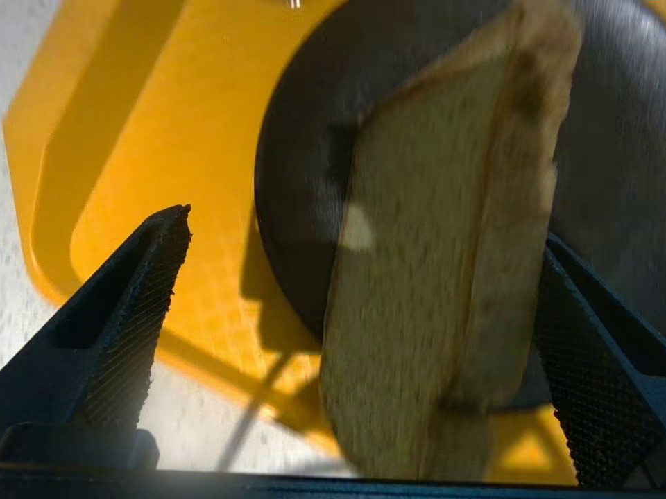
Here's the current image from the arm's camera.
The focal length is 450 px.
Q1. If you measured from the camera, would the surface at (x=646, y=184) or the surface at (x=84, y=439) be closer?
A1. the surface at (x=84, y=439)

Q2. How far would I have to move to get from the surface at (x=629, y=41) to the surface at (x=114, y=314) in a straight line?
A2. 23.4cm

Q3. 3.7cm — is the surface at (x=633, y=387) closer than that to the camera?
A3. no

Q4. I want to know how far the surface at (x=629, y=41) is from the camera.
A4. 20.4cm

Q5. distance from camera to the surface at (x=114, y=314)?
A5. 8.3cm

